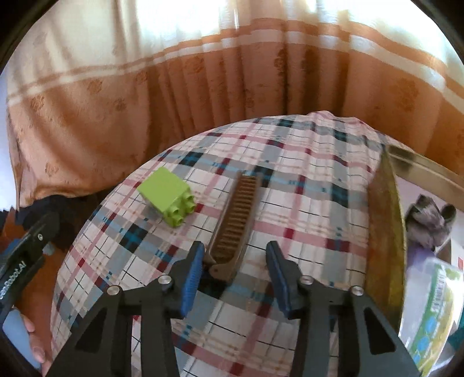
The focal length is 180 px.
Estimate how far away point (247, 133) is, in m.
0.22
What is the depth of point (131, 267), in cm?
12.4
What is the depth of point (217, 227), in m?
0.12
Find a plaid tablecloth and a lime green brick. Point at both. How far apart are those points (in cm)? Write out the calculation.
Plaid tablecloth: at (304, 203), depth: about 14.9 cm
Lime green brick: at (165, 194), depth: about 13.3 cm
Gap across the image: about 11.6 cm
Depth gap = 14.9 - 13.3 = 1.6 cm
Total distance = sqrt(gap across the image^2 + depth gap^2) = sqrt(11.6^2 + 1.6^2) = 11.7 cm
